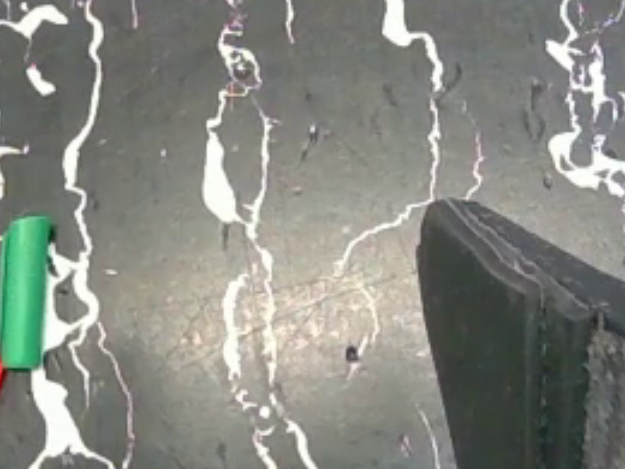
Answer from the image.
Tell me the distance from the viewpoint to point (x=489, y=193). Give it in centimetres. Around 27.2 centimetres.
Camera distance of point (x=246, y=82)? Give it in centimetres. Looks like 27.8 centimetres.
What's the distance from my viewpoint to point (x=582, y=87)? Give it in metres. It's roughly 0.278 metres from the lens.
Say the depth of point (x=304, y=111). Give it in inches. 10.9 inches, roughly.
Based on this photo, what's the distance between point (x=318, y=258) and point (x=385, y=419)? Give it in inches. They're about 1.8 inches apart.
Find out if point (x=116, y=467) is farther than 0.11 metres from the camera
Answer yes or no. yes
